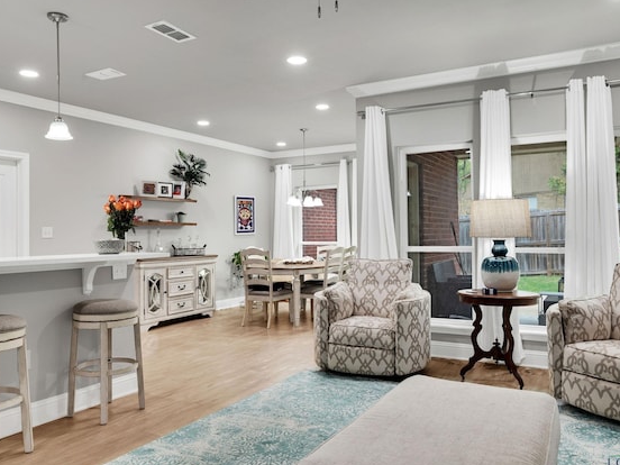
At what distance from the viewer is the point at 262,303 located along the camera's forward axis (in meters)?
8.00

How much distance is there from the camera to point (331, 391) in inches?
141

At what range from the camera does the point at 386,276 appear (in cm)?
436

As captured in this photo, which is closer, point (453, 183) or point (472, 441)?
point (472, 441)

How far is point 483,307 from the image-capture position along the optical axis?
4369mm

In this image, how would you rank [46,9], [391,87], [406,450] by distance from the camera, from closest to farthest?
1. [406,450]
2. [46,9]
3. [391,87]

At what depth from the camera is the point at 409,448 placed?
1601mm

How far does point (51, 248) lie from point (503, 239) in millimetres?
4578

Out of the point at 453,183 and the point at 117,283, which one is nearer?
the point at 117,283

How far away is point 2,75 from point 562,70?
4875 millimetres

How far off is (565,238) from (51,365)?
3913mm

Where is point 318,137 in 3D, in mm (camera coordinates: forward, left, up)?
(7539, -129, 1418)

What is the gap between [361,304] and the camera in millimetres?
4377

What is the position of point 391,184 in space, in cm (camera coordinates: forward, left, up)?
(495, -80, 47)

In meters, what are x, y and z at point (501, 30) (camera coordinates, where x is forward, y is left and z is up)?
(3.61, -1.39, 1.46)

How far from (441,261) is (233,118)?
316cm

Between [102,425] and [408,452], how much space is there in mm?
2205

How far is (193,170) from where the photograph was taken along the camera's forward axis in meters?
7.21

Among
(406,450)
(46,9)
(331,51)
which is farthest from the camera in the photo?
(331,51)

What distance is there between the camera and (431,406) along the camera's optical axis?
1.97m

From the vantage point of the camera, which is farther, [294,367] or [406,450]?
[294,367]

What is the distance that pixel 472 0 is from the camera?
314 centimetres

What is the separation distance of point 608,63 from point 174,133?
5219 mm
